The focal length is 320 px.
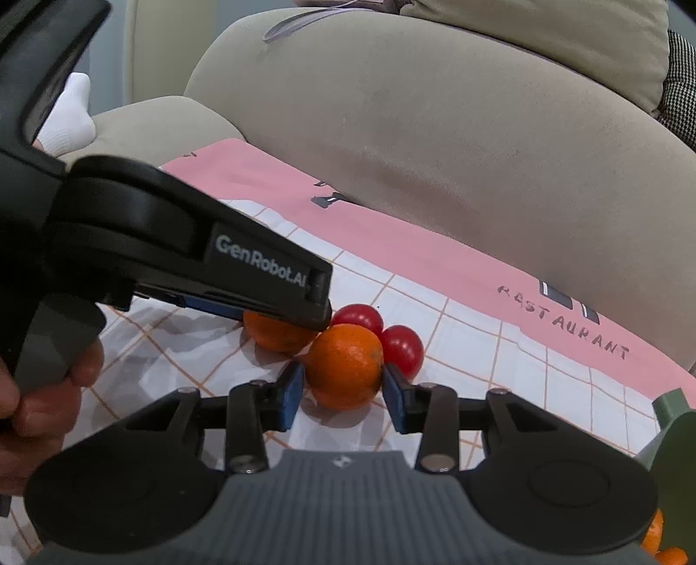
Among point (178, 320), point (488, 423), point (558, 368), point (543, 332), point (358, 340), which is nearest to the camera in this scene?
point (488, 423)

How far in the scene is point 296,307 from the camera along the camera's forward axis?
93mm

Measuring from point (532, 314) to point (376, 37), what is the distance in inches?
15.51

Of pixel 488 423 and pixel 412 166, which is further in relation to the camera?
pixel 412 166

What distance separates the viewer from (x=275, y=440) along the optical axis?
150 mm

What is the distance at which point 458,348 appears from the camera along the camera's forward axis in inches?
8.54

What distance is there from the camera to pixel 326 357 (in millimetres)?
129

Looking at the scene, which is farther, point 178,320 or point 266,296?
point 178,320

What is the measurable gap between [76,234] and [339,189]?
1.273 feet

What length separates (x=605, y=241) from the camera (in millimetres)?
281

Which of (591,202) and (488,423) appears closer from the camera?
(488,423)

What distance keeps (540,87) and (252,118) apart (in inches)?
16.11

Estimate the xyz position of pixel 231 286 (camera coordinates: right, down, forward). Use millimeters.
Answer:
(-25, -2, 71)

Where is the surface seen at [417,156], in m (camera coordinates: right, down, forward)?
(0.086, -0.161, 0.352)

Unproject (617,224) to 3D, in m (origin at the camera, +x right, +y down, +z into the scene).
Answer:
(0.312, -0.079, 0.269)

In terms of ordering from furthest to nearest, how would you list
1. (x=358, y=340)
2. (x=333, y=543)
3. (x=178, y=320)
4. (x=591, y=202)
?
(x=591, y=202) > (x=178, y=320) > (x=358, y=340) > (x=333, y=543)

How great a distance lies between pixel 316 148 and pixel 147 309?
31.0 cm

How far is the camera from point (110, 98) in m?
1.171

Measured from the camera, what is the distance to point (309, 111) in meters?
0.396

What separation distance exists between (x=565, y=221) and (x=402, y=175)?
0.200 metres

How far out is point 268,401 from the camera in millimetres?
97

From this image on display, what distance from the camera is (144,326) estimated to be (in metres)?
0.181

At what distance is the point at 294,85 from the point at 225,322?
37.2 cm
